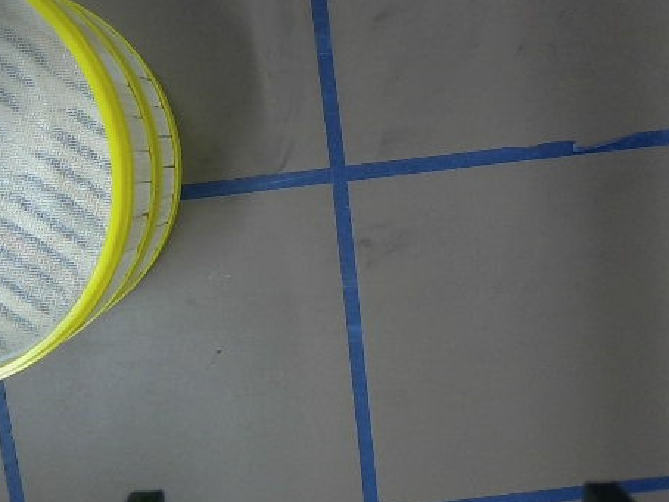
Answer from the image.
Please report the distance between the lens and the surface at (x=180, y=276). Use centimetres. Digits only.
44.8
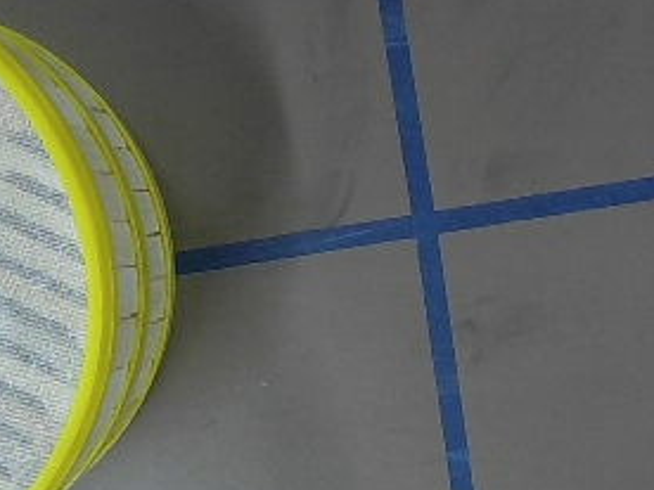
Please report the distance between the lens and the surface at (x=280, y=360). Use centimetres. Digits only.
47.7
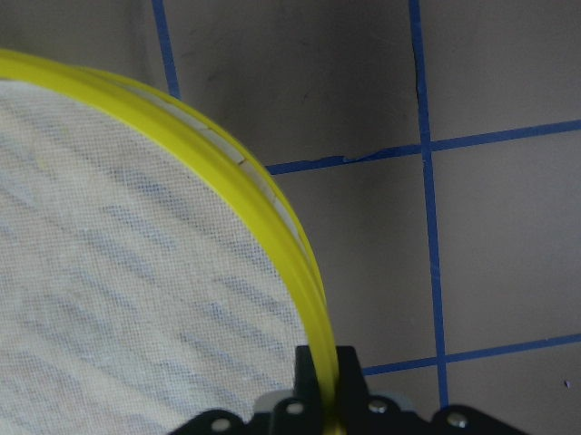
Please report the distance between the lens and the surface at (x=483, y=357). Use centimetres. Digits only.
47.2
